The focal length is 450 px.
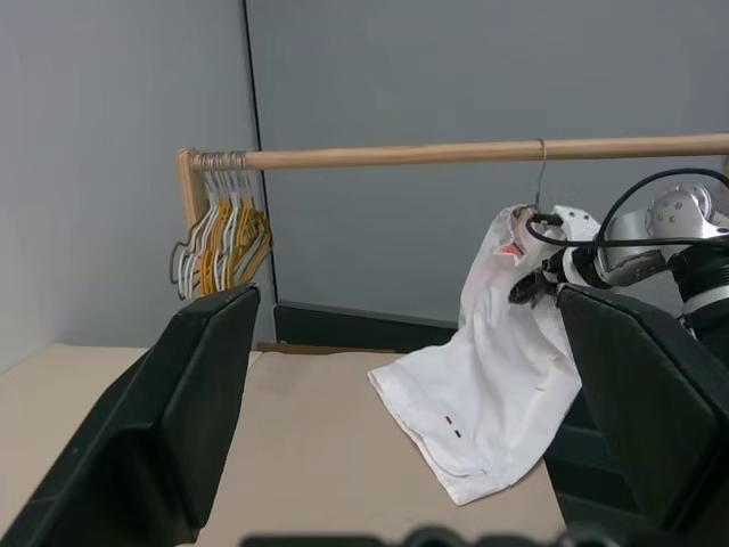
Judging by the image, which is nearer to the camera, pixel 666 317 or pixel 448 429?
pixel 666 317

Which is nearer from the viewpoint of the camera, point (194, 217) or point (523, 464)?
point (523, 464)

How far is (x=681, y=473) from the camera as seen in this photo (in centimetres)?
6.4

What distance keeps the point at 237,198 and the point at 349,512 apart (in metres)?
0.52

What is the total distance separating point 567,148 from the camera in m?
0.58

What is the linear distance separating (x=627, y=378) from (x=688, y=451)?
1.7 cm

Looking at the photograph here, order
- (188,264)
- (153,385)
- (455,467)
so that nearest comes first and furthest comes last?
(153,385), (455,467), (188,264)

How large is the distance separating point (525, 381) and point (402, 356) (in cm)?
23.0

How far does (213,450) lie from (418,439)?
477 mm

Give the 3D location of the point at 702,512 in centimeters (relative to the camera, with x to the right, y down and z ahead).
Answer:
(4.8, 3.4, 6.2)

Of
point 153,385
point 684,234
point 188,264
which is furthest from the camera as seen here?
point 188,264

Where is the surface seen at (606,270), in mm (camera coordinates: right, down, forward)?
(230, -3, 422)

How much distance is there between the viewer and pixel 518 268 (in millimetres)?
542

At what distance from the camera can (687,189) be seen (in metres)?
0.37

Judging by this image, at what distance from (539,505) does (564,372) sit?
5.74 inches

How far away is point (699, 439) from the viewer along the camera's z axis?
61 millimetres

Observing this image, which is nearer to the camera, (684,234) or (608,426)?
(608,426)

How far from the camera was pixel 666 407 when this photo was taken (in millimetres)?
68

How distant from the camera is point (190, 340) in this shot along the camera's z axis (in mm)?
73

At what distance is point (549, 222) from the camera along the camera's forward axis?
0.49 m

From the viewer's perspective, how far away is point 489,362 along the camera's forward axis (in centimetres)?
57.4

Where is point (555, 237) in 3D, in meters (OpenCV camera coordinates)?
(0.208, -0.039, 0.485)
